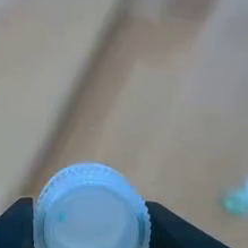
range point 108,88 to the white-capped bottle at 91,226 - 29.1cm
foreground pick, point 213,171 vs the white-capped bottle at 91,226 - the white-capped bottle at 91,226
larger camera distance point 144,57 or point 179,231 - point 144,57
